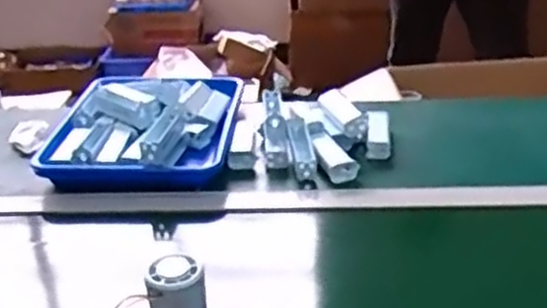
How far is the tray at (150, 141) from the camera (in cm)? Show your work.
Endpoints: (31, 160), (225, 160)
Actual size ≈ 28.8 cm
Size in the image = 225 - 31 = 194 px
Focal length ≈ 720 px
Depth = focal length × actual size / size in the image = 720 × 28.8 / 194 = 106.9 cm
